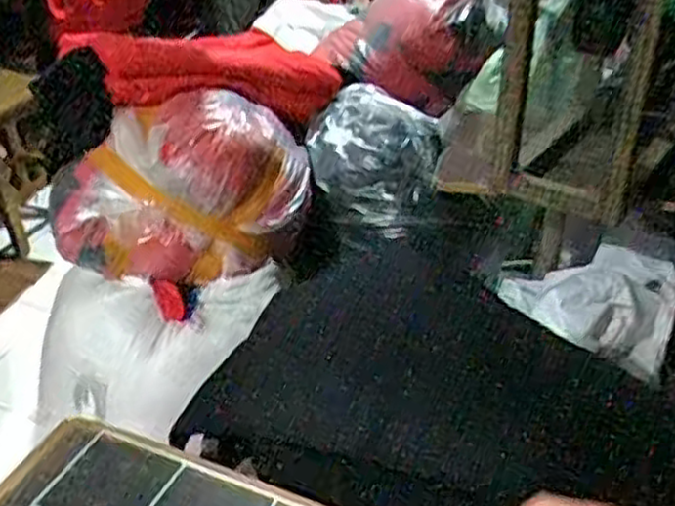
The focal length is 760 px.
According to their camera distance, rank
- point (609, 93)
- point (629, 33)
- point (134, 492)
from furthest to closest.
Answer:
point (609, 93) > point (629, 33) > point (134, 492)

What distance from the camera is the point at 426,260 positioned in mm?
1509

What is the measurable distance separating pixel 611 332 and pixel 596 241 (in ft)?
0.61

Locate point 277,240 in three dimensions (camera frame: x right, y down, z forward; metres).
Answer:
(-0.113, -0.023, 1.445)

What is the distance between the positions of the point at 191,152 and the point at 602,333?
0.88 metres

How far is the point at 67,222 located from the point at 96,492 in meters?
0.80

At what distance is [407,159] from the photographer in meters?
1.46

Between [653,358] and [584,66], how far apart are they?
673 millimetres

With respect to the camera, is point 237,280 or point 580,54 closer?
point 580,54

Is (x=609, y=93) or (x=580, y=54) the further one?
(x=609, y=93)

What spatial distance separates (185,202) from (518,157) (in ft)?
2.09

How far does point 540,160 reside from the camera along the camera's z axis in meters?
1.54

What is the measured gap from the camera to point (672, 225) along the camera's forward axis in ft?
4.52

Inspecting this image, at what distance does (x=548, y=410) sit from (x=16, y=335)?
5.358 ft

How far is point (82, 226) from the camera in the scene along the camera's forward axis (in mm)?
1400

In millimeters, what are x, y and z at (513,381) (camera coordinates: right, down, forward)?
(261, 191, 1137)

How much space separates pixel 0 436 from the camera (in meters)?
1.94

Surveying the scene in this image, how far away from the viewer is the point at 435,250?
60.25 inches

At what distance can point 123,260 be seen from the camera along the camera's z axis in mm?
1417

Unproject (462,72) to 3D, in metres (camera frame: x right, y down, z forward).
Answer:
(0.345, -0.498, 2.113)

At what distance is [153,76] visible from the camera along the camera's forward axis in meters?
1.39

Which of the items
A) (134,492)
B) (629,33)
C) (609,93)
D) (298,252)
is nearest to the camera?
(134,492)

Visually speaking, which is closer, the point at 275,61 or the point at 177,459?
the point at 177,459
